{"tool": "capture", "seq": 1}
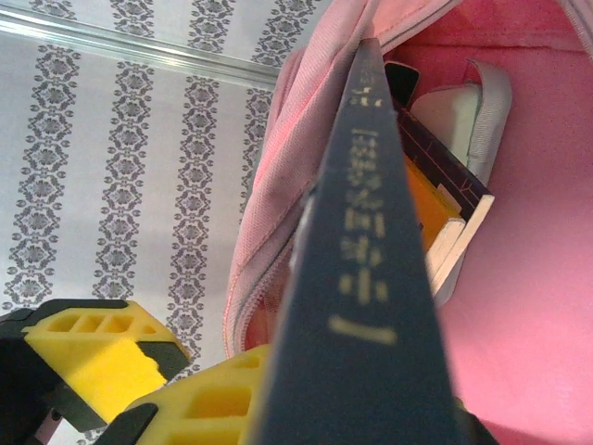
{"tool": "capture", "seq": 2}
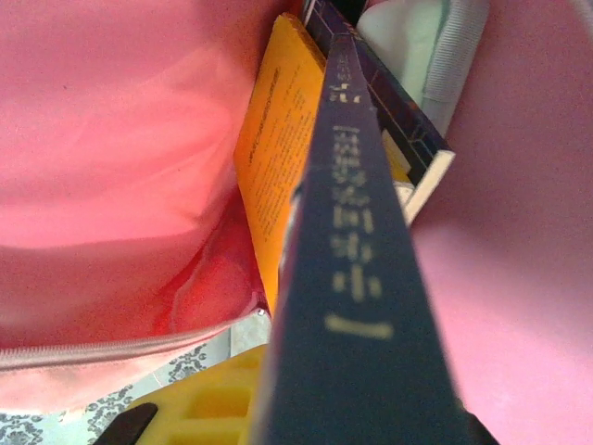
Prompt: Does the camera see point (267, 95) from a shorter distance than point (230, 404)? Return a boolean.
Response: false

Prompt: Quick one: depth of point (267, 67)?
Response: 21.3 cm

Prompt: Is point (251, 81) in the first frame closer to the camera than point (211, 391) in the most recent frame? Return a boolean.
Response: false

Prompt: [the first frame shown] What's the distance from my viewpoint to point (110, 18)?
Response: 67.4 cm

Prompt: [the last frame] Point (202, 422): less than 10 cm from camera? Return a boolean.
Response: true

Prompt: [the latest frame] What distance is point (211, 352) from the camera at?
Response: 72.0 cm

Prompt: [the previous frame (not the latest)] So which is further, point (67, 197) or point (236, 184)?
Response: point (236, 184)

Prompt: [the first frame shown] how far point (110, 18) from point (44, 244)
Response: 43.6 cm

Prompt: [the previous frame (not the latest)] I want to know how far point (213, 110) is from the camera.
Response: 78.9 cm

